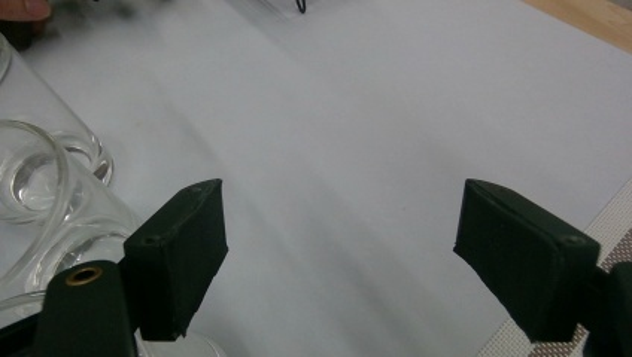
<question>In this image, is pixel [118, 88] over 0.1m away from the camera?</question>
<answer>yes</answer>
